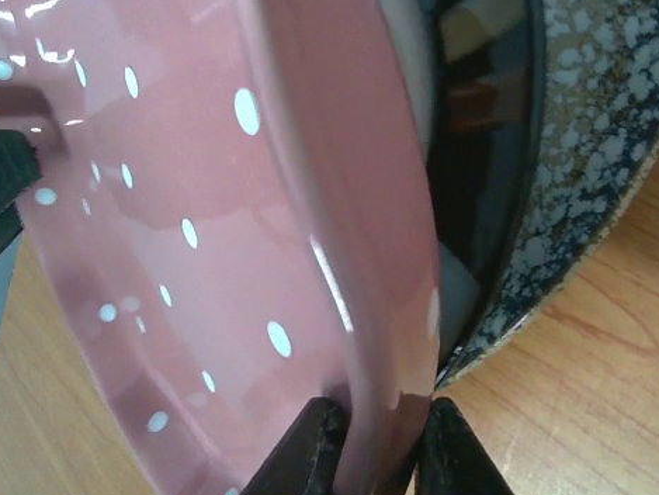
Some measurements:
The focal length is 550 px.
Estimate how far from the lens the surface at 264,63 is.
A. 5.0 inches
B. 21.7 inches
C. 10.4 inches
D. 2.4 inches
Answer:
D. 2.4 inches
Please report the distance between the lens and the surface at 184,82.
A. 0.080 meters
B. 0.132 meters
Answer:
B. 0.132 meters
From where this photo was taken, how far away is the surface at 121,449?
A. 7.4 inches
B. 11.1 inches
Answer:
B. 11.1 inches
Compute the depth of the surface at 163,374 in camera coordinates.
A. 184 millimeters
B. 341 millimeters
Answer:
A. 184 millimeters
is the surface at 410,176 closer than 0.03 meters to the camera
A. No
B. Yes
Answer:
A. No
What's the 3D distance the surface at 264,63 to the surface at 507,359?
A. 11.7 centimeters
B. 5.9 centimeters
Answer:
A. 11.7 centimeters
